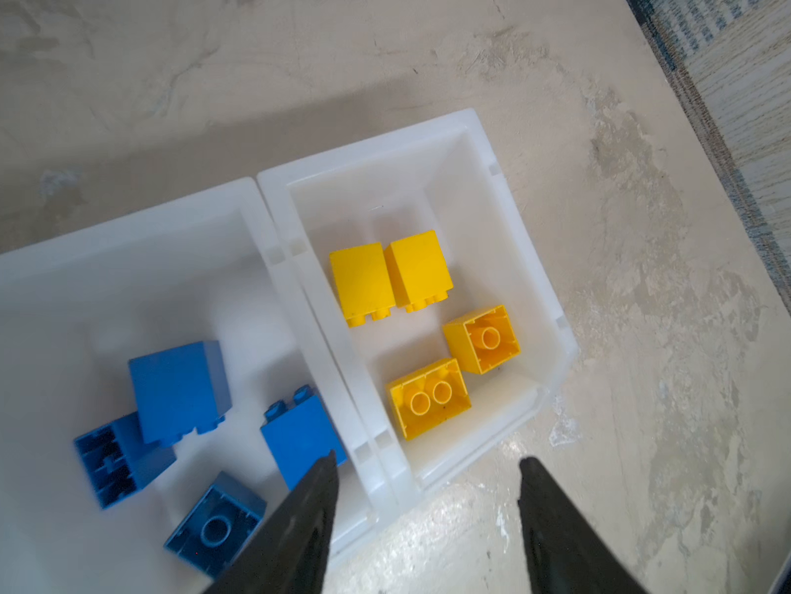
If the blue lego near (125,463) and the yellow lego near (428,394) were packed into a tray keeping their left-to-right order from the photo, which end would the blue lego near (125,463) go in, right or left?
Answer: left
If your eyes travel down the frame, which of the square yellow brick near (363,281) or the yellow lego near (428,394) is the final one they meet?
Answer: the yellow lego
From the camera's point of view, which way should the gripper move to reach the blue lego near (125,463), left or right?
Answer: left
